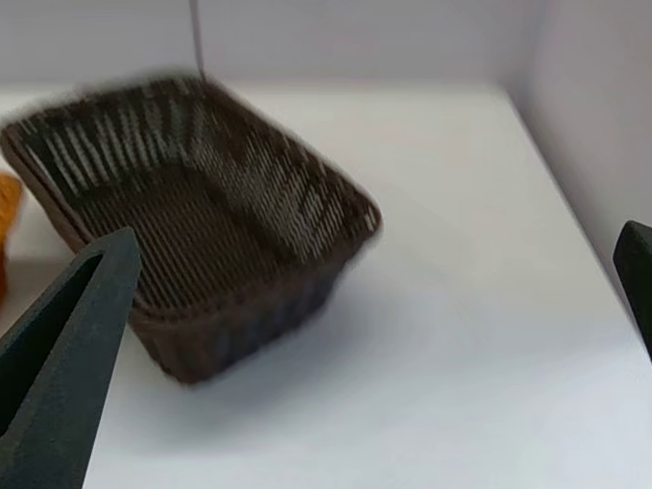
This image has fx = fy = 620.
(1) Give the depth of pixel (589,48) relative to the camera.
A) 0.45 metres B) 0.31 metres C) 0.65 metres D) 0.21 metres
Solution: C
(2) Pixel (568,119) farther than pixel (339,186) by?
A) 0.22 metres B) 0.40 metres
Solution: A
(3) What depth does the camera see pixel (408,134) at?
A) 0.34 metres B) 0.16 metres C) 0.73 metres
Solution: C
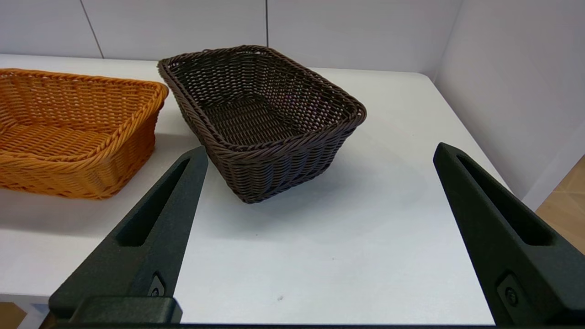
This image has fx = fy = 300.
(4) Give the depth of pixel (214,210) relative to the camera.
A) 0.56 metres B) 0.37 metres
Solution: B
(5) Pixel (375,88) farther than pixel (118,144) by?
A) 1.35 metres B) 0.54 metres C) 0.85 metres D) 0.34 metres
Solution: D
(6) What depth does the camera see pixel (475,100) at?
A) 0.16 metres B) 1.05 metres C) 0.56 metres D) 0.30 metres
Solution: C
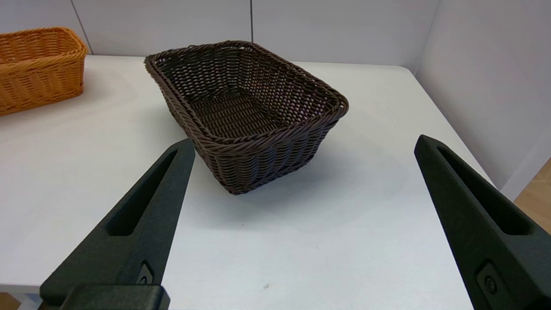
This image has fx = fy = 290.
(7) Give the depth of pixel (322,22) relative to the camera.
A) 0.66 metres B) 0.96 metres
Solution: A
(8) What depth does the camera see pixel (108,10) at?
A) 0.66 metres B) 1.15 metres C) 2.02 metres
Solution: A
